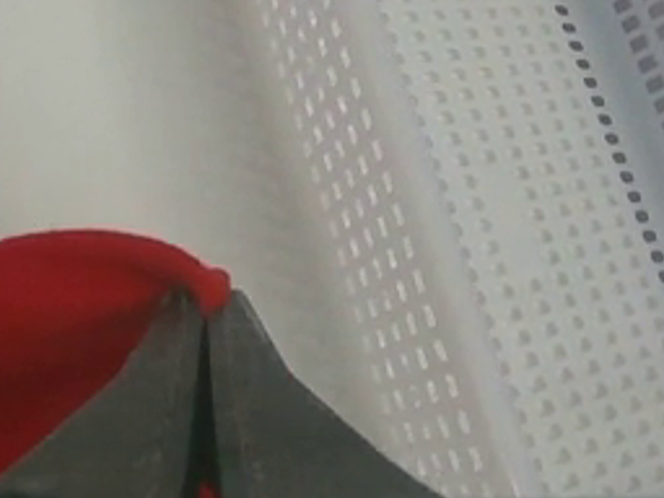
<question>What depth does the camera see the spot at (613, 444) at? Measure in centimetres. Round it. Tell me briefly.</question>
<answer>Somewhere near 42 cm.</answer>
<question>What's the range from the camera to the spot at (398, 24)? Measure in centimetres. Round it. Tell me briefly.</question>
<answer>Roughly 43 cm from the viewpoint.</answer>
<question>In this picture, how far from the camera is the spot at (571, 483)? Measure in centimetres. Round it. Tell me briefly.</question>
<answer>41 cm from the camera.</answer>
